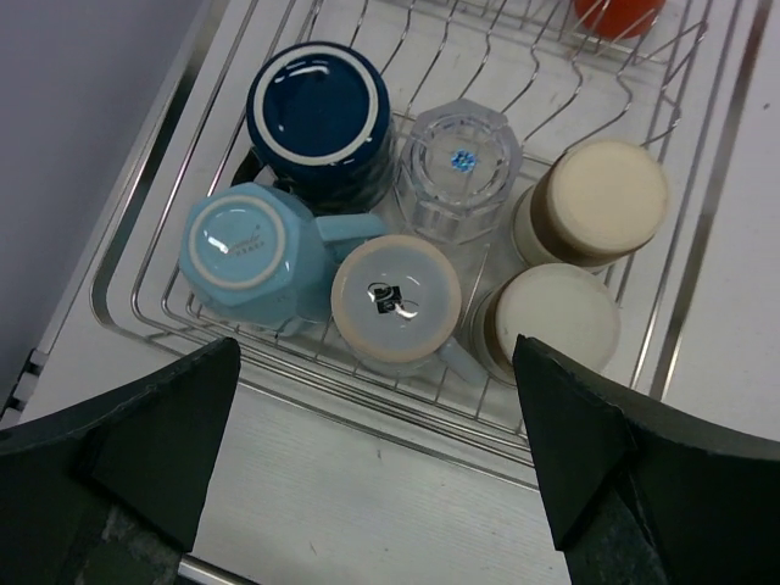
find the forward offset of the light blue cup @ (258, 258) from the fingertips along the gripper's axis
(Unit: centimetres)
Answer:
8.5
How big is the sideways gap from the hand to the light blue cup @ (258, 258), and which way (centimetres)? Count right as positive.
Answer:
-5.8
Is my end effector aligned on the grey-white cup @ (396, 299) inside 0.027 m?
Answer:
nope
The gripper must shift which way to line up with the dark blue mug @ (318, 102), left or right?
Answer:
left
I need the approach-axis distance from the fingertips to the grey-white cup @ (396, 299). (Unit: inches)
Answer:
3.3
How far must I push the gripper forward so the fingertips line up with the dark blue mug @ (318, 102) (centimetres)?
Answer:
17.7
